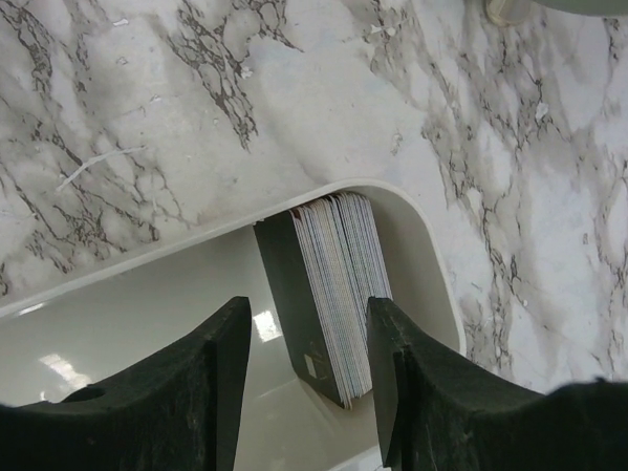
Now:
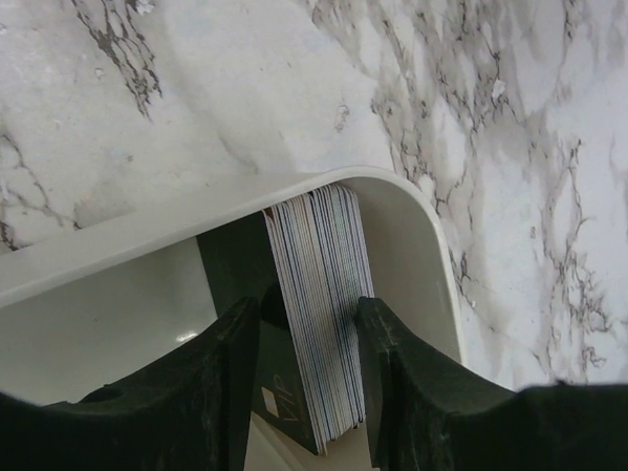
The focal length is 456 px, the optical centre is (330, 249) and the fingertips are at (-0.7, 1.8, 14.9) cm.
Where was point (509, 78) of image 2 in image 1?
[551, 100]
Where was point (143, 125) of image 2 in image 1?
[244, 156]
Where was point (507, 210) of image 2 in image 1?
[557, 218]
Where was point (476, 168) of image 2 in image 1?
[522, 181]
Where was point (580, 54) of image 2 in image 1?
out of view
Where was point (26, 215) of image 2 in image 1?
[167, 221]
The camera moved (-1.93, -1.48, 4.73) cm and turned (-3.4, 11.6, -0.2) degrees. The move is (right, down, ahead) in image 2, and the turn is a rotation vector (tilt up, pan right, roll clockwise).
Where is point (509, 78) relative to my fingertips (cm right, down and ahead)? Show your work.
Same point in image 1: (551, 100)
Lens distortion: small
Without the rotation = (551, 100) rotated by (3.4, -11.6, 0.2) degrees = (450, 82)
Shift in x = 450 − 509 = -59 px
Pixels from centre = 450 − 330 = 120 px
Depth = (focal length × move right − pixels from centre × move ahead) / shift = (456 × (-1.93) − 120 × 4.73) / (-59) = (-880.08 − 567.6) / (-59) = -1447.68 / (-59) = 24.5 cm
Right of the camera = (x − centre x) × depth / focal length = (509 − 330) × 24.5 / 456 = 9.6 cm
Down from the camera = (y − centre y) × depth / focal length = (78 − 249) × 24.5 / 456 = -9.2 cm
From the fingertips = (right, down, depth) − fingertips = (9.6, -9.2, 24.5) − (-0.7, 1.8, 14.9) = (10.3, -11.0, 9.6) cm
If I closed now, would that point be between the fingertips? no
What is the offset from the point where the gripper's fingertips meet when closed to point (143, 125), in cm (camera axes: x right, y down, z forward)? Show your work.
Same point in image 1: (244, 156)
Lens distortion: small
Without the rotation = (244, 156) rotated by (3.4, -11.6, 0.2) degrees = (141, 120)
Shift in y = 120 − 125 = -5 px, too small to triangulate
Estimated depth ≈ 16.4 cm
Right of the camera = (x − centre x) × depth / focal length = (143 − 330) × 16.4 / 456 = -6.7 cm
Down from the camera = (y − centre y) × depth / focal length = (125 − 249) × 16.4 / 456 = -4.5 cm
From the fingertips = (right, down, depth) − fingertips = (-6.7, -4.5, 16.4) − (-0.7, 1.8, 14.9) = (-6.0, -6.3, 1.5) cm
If I closed now, would that point be between the fingertips? no
